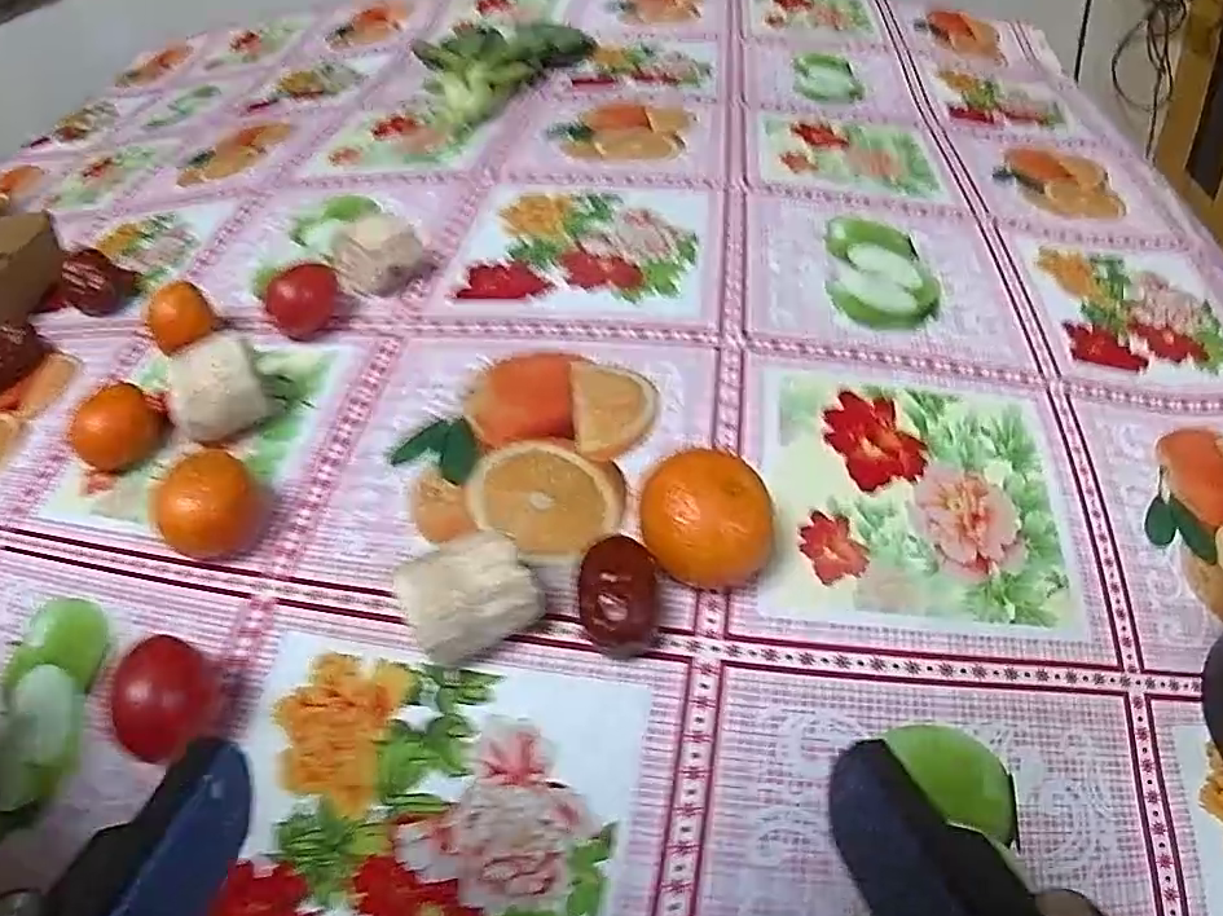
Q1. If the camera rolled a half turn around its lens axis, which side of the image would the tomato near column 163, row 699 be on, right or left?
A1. right

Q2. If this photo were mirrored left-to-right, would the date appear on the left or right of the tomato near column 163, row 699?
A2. left

